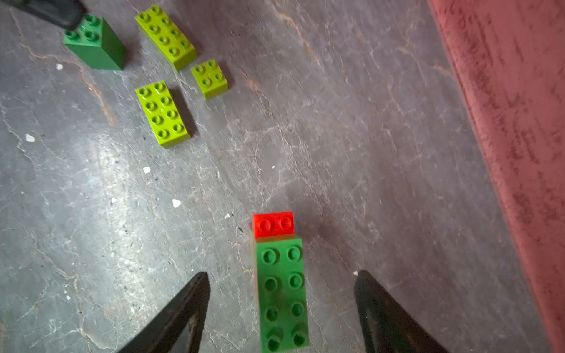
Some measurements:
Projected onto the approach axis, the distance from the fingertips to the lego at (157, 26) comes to 21.1 centimetres.
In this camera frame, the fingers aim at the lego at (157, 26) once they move up.
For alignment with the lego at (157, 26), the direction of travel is left.
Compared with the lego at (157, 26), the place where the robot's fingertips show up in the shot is lower.
